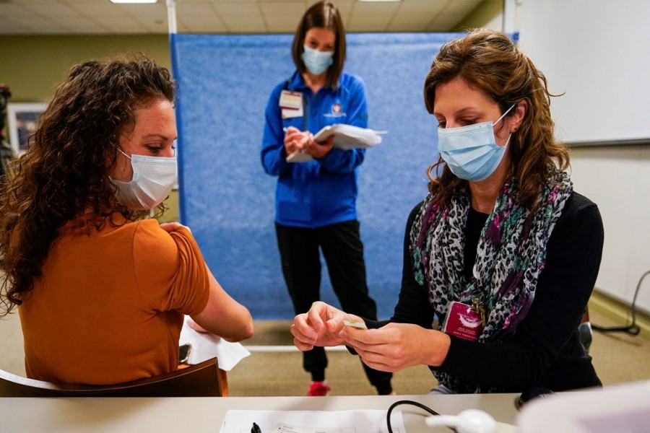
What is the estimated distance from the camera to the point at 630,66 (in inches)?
97.7

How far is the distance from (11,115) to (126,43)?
7.66ft

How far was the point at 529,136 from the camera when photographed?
3.30ft

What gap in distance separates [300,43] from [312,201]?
72 cm

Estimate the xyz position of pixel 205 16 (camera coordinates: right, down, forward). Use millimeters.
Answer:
(-1694, -2841, 5891)

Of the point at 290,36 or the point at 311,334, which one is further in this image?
the point at 290,36

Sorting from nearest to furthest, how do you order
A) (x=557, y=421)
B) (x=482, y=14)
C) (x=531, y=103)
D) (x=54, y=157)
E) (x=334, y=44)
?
(x=557, y=421) → (x=54, y=157) → (x=531, y=103) → (x=334, y=44) → (x=482, y=14)

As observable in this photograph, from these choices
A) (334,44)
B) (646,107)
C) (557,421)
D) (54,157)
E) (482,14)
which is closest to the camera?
(557,421)

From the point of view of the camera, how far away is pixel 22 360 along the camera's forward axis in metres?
2.58

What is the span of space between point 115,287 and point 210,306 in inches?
8.7

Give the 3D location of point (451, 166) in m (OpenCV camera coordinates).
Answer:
(0.33, -0.13, 1.07)

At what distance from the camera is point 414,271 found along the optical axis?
3.74ft

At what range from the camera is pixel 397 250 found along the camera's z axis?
8.77 ft

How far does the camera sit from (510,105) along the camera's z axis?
0.98m

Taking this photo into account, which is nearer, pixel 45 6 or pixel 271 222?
pixel 271 222

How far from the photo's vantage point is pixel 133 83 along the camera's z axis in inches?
35.3

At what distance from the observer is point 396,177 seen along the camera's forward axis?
2.61 meters

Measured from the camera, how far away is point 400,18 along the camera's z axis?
6.09 metres

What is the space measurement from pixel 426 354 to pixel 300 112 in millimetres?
1390

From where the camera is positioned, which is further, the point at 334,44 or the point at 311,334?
the point at 334,44

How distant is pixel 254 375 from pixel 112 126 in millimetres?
1744

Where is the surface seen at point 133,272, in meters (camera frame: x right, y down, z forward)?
(-0.35, 0.10, 0.76)

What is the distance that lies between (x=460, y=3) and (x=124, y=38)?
523 centimetres
